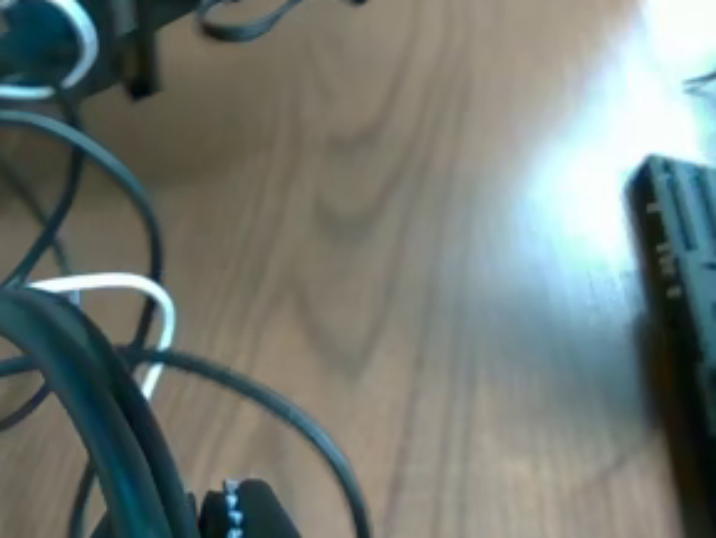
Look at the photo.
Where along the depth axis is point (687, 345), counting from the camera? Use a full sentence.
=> Point (687, 345) appears at a camera distance of 45.7 centimeters.
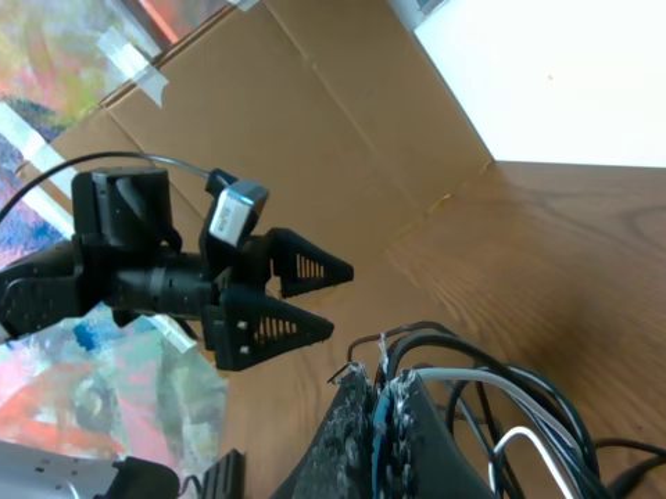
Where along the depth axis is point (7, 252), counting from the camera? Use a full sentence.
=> Point (7, 252) appears at a camera distance of 96.4 centimeters.
